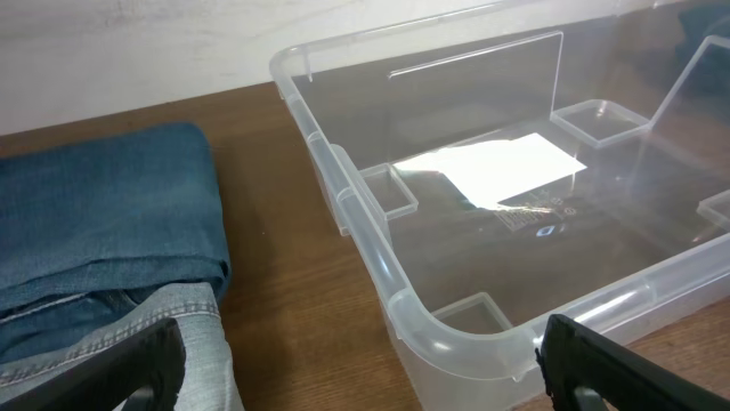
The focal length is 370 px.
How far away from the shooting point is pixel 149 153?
1.133 feet

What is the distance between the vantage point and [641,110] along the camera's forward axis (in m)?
0.40

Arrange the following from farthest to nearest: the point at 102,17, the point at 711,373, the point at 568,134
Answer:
the point at 102,17 → the point at 568,134 → the point at 711,373

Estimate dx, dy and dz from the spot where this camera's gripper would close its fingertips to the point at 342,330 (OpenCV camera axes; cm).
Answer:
(-1.6, 5.2, 16.0)

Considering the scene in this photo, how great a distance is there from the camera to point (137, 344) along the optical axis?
0.08 metres

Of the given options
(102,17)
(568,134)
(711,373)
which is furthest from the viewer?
(102,17)

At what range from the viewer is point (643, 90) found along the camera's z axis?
0.40 metres

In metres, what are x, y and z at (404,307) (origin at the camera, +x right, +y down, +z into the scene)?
(0.013, 0.036, 0.132)

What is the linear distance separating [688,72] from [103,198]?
537 mm

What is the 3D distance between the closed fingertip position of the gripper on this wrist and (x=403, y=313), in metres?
0.04

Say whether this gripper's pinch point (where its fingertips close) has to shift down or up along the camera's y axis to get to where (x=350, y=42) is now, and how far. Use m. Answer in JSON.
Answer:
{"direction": "up", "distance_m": 0.172}

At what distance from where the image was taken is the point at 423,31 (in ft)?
1.07

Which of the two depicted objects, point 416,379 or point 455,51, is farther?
point 455,51

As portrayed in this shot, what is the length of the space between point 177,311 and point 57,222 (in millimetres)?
142

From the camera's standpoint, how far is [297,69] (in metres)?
0.30

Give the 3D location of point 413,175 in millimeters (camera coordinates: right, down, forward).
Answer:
(46, -31, 372)

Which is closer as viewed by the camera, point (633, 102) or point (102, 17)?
point (633, 102)

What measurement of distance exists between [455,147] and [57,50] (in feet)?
1.74

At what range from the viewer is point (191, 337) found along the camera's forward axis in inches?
8.19

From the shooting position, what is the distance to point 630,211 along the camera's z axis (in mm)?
311

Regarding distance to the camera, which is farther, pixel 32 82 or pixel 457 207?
pixel 32 82

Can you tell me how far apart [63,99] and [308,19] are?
36.9 centimetres

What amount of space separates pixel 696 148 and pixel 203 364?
46.8 cm

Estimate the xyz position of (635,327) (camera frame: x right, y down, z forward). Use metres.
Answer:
(0.165, 0.074, 0.224)

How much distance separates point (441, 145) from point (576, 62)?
16.7cm

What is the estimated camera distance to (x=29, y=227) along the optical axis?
0.893ft

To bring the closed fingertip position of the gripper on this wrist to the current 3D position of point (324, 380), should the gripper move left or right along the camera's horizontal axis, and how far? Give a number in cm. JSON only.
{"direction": "left", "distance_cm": 2.6}
